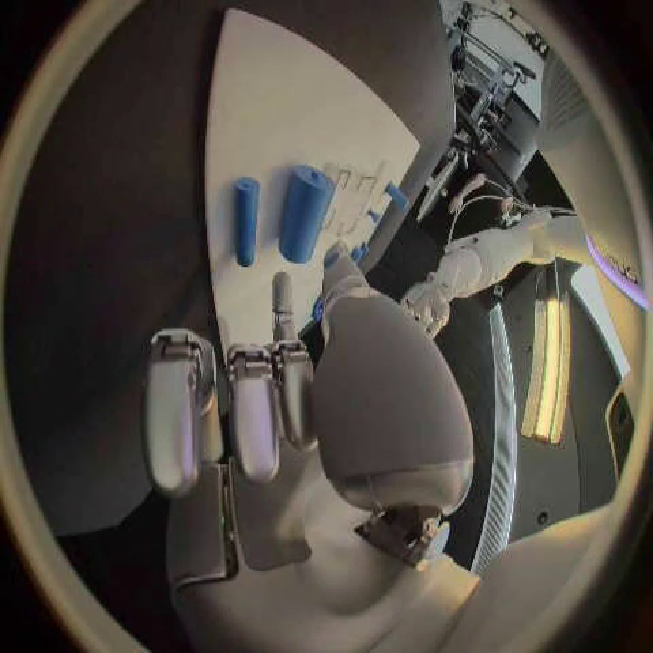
In reality, the blue cylinder @ column 309, row 193 is 3.0 cm wide.
Relative to the camera, the blue cylinder @ column 309, row 193 sits at a depth of 11.4 cm.
